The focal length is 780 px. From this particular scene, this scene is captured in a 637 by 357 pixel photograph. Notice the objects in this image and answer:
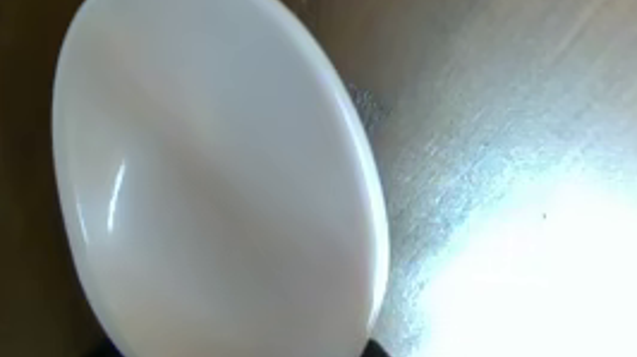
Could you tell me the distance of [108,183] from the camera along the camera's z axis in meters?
0.079

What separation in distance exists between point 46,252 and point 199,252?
0.064ft

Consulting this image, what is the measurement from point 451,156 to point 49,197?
4.4 cm

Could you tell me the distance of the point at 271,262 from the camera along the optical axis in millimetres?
82

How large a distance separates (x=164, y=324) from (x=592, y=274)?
4.9 centimetres

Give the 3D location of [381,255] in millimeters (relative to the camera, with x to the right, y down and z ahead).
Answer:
(7, 8, 86)

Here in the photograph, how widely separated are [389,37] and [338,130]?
0.43 inches

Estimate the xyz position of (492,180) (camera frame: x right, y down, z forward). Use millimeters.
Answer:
(18, 0, 87)

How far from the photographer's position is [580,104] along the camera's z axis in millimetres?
84

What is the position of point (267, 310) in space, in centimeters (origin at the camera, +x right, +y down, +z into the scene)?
(-0.6, 1.4, 8.4)

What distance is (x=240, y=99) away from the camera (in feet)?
0.247

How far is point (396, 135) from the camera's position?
0.084 meters

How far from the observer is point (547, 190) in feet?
0.290

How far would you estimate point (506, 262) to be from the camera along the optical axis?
9.2 cm

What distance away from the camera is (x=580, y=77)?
8.3 centimetres

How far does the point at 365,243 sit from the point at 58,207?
3.4 cm

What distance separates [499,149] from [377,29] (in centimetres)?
1.9

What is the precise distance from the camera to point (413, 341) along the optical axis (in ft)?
0.314
